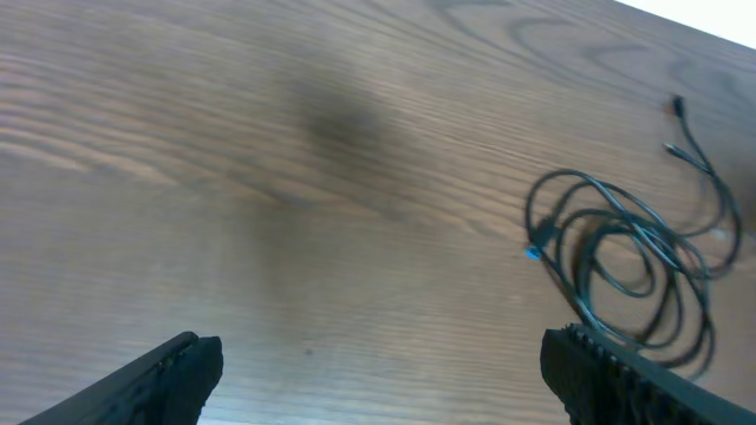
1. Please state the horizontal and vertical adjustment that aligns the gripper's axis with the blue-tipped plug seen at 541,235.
Right by 15.2 cm and down by 10.7 cm.
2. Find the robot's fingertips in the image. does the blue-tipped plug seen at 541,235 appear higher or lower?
Higher.
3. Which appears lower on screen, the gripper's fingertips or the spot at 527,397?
The spot at 527,397.
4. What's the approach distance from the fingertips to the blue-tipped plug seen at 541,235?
24.7 cm.
